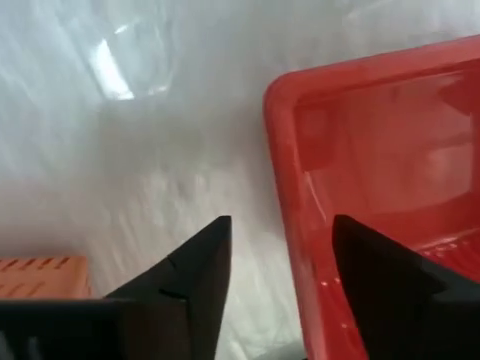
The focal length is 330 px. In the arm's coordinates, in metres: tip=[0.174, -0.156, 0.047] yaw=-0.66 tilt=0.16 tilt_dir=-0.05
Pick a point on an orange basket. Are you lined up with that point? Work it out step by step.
Orange basket: pixel (34, 278)
Where the gripper would land: (290, 236)
Error right in the image ≈ -0.103 m
Error up in the image ≈ -0.031 m
Image right, in the arm's axes = (cos(yaw), sin(yaw)) = (cos(-0.66), sin(-0.66)) = (0.790, -0.613)
Image up, in the arm's axes = (-sin(yaw), cos(yaw)) = (0.613, 0.790)
Move = error right × image right + error up × image up = -0.103 × (0.790, -0.613) + (-0.031) × (0.613, 0.790) = (-0.100, 0.039) m
Target = tip + move = (0.174, -0.156) + (-0.100, 0.039) = (0.074, -0.117) m
Distance to move = √((-0.100)² + 0.039²) = 0.107 m
Lined up (within 0.02 m)? 0.107 ≥ 0.02, so no
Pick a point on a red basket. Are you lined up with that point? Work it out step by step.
Red basket: pixel (425, 135)
Where the gripper would land: (290, 236)
Error right in the image ≈ 0.085 m
Error up in the image ≈ 0.026 m
Image right, in the arm's axes = (cos(yaw), sin(yaw)) = (cos(-0.66), sin(-0.66)) = (0.790, -0.613)
Image up, in the arm's axes = (-sin(yaw), cos(yaw)) = (0.613, 0.790)
Move = error right × image right + error up × image up = 0.085 × (0.790, -0.613) + 0.026 × (0.613, 0.790) = (0.083, -0.032) m
Target = tip + move = (0.174, -0.156) + (0.083, -0.032) = (0.257, -0.188) m
Distance to move = √(0.083² + (-0.032)²) = 0.089 m
Lined up (within 0.02 m)? 0.089 ≥ 0.02, so no
